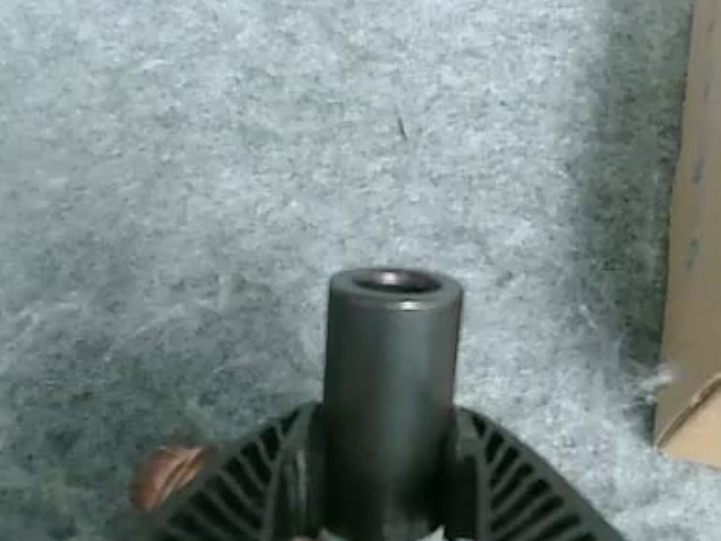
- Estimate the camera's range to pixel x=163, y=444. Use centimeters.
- 18.6 cm.
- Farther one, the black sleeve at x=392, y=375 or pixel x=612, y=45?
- Farther: pixel x=612, y=45
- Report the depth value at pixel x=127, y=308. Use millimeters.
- I'd say 203 mm.
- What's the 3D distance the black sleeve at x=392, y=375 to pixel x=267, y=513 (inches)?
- Around 0.9 in, point to point.
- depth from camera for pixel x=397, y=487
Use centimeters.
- 11.0 cm from the camera.
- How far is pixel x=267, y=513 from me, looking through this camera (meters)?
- The depth is 0.098 m.
